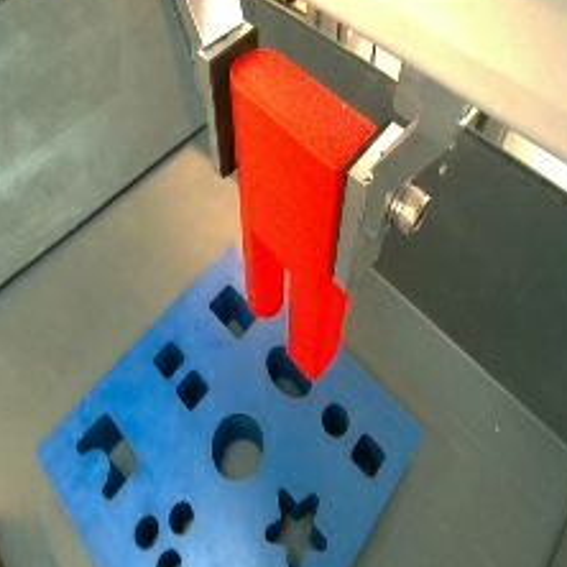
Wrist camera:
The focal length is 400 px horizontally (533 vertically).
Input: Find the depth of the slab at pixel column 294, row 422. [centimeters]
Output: Approx. 33.2 cm.
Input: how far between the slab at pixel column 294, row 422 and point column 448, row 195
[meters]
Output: Approx. 0.206 m.
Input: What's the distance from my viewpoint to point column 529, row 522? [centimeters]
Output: Approx. 34.7 cm.
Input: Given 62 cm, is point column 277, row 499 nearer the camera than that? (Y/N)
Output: Y.
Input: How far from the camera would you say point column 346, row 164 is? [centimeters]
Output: Approx. 10.8 cm.
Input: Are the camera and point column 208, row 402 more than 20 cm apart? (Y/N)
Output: Y.
